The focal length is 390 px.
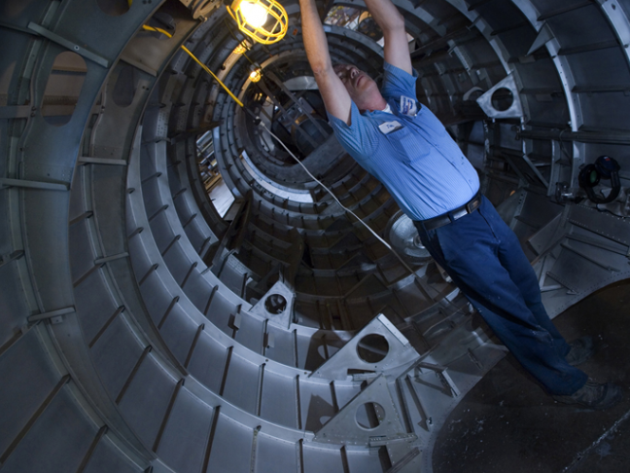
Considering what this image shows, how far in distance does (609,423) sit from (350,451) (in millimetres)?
2315

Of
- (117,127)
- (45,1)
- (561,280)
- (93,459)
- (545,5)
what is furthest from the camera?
(561,280)

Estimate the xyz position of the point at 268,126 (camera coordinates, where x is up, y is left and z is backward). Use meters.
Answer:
(2.93, 1.21, -10.30)

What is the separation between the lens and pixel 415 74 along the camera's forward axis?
9.68 ft

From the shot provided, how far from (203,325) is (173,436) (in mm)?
1263

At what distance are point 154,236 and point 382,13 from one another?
10.4 ft

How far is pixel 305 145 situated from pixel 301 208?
1.77 metres

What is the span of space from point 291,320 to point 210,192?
15.4 feet

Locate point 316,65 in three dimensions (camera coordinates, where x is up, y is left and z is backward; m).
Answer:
(1.02, -0.01, -2.31)

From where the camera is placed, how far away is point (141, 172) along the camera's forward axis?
427cm

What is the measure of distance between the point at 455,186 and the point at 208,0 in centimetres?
220

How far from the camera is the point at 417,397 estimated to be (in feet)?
13.8

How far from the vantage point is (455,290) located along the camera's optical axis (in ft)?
17.2

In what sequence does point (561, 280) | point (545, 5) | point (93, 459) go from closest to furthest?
1. point (93, 459)
2. point (545, 5)
3. point (561, 280)

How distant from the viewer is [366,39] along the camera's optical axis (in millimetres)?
6642

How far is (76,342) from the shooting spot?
243 cm

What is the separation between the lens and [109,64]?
2.27 meters

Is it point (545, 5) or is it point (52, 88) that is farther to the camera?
point (545, 5)

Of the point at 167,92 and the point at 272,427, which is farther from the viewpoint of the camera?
the point at 167,92

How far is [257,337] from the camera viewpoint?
187 inches

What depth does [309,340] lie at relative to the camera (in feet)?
16.8

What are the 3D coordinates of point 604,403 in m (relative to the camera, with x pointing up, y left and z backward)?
(-1.41, -2.45, -3.18)

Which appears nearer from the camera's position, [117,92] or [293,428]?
[117,92]
